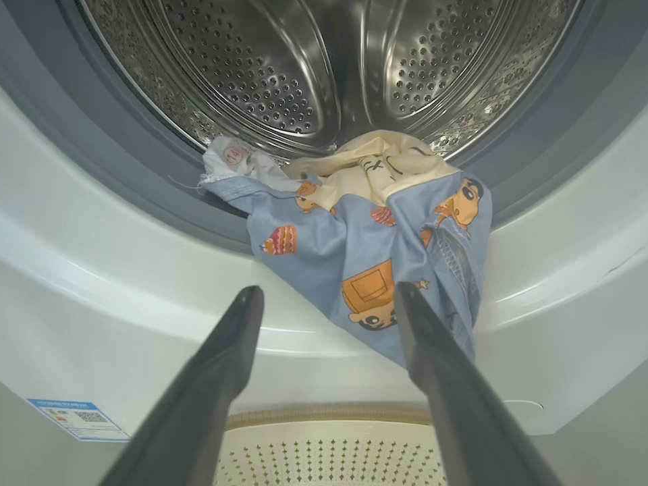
Tell me the distance from the camera to the blue label located at 77,417. Round it.
Measured from the camera, the blue label located at 77,417 is 32 cm away.
Find the depth of pixel 493,192. Round it.
Along the camera's viewing axis, pixel 493,192 is 17 cm out.
how much further back is pixel 267,353 compared to pixel 601,23
Round it.
The distance from the camera to pixel 267,353 minus the distance to pixel 601,23 comes out to 11 cm.
Need depth of pixel 100,115 from the camera. Round it.
The photo places pixel 100,115 at a depth of 17 cm.
In this picture, how far from the camera is the hanging garment located at 329,291? Round it.
Seen from the camera, the hanging garment located at 329,291 lies at a depth of 20 cm.
